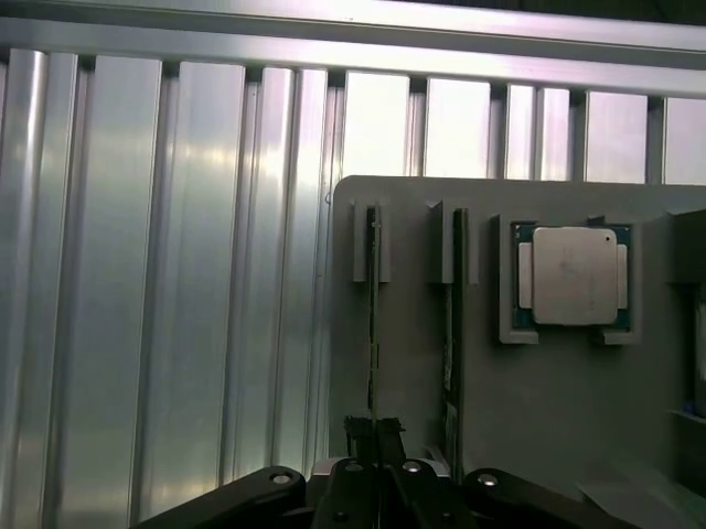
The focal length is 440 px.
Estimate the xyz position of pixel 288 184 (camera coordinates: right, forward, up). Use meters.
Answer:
(-0.030, 0.208, 0.041)

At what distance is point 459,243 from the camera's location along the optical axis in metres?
0.180

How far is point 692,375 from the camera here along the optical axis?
0.665 ft

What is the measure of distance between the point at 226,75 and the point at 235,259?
0.089 metres

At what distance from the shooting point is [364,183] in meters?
0.203

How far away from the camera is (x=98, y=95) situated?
0.671 ft

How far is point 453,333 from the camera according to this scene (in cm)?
18.5

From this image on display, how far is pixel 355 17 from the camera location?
210 millimetres

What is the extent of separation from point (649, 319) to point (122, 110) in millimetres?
268

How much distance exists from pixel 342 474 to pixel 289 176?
143 mm

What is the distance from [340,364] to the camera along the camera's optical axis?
0.657 ft

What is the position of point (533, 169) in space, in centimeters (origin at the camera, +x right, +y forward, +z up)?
(8.9, 21.2, 4.9)

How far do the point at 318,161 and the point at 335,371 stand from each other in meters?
0.100

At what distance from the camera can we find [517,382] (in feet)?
0.653

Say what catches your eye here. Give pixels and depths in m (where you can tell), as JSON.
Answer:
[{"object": "CPU", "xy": [574, 276], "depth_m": 0.189}, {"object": "grey holder", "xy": [414, 331], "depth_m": 0.198}, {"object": "ram", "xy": [375, 309]}, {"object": "ribbed metal table", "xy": [166, 276], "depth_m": 0.203}]
